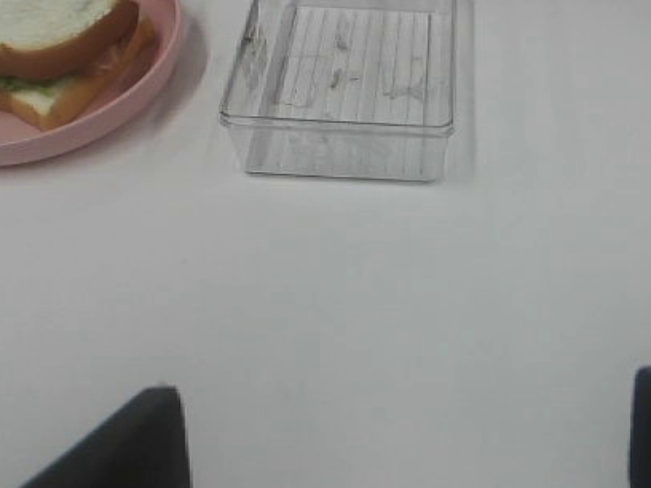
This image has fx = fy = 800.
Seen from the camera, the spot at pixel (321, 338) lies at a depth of 410 mm.
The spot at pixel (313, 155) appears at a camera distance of 466 mm.
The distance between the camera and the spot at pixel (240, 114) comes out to 481 mm.
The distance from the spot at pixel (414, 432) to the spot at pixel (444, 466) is 21 mm.
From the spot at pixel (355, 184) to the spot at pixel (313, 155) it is 31 mm.
